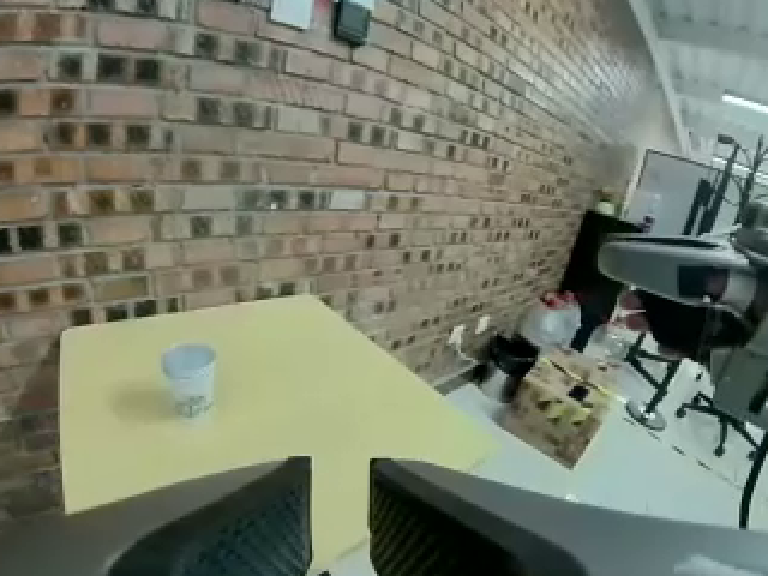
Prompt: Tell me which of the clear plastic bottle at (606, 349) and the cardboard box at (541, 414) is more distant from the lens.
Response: clear plastic bottle

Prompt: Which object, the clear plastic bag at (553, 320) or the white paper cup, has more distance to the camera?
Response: clear plastic bag

